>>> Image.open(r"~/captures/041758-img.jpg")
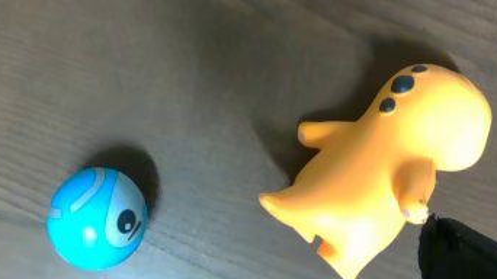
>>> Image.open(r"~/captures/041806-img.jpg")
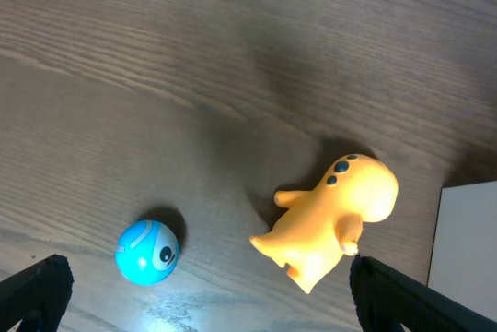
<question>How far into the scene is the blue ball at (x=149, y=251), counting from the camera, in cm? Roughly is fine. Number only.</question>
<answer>26</answer>
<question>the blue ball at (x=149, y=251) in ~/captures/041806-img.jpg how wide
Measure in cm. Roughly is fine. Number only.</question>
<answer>6</answer>
